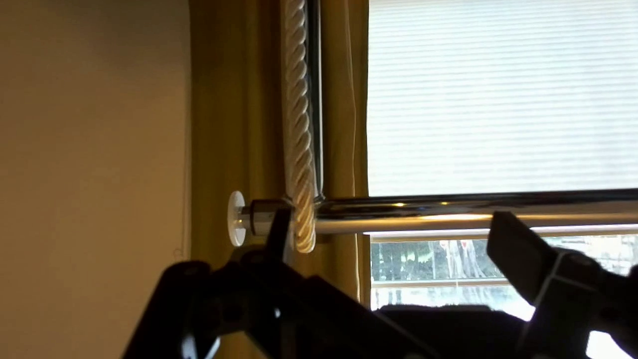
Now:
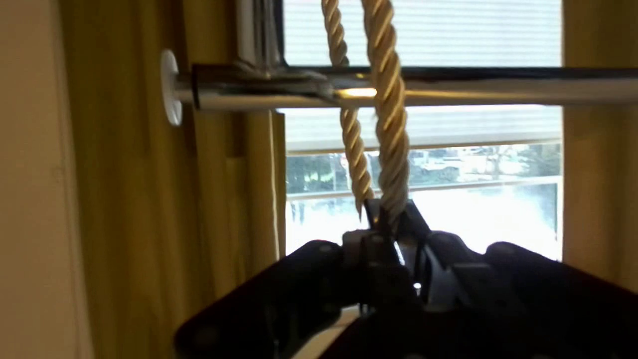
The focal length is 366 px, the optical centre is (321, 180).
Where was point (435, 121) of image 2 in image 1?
hidden
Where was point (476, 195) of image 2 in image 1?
hidden
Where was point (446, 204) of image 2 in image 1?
hidden
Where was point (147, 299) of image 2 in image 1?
out of view
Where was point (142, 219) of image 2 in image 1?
hidden
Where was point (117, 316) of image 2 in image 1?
out of view
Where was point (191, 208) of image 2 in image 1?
hidden
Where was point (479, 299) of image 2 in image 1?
on the gripper
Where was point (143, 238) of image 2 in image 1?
hidden
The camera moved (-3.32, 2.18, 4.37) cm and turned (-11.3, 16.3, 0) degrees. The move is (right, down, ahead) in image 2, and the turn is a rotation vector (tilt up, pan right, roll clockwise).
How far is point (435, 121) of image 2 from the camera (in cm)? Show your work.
Same point in image 1: hidden, so can't triangulate
Depth by eye ~ 118.8 cm
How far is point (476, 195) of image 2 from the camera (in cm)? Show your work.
Same point in image 1: hidden, so can't triangulate
Depth by eye ~ 137.5 cm
